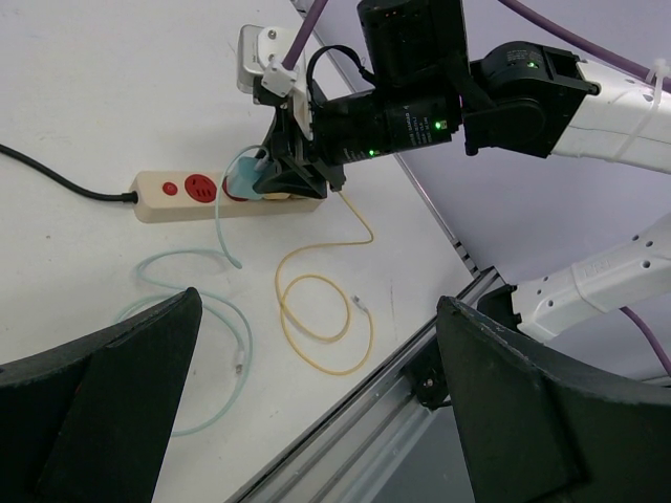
Q1. Straight-line distance, the strip at [168, 199] to point [640, 278]?
A1. roughly 47.8 centimeters

Q2. Relative to the camera, is point [524, 24] farther off than the strip at [168, 199]? Return a boolean.
A2. true

Q3. In the actual world, point [146, 266] is how far from point [524, 24]?
A3. roughly 68.6 centimeters

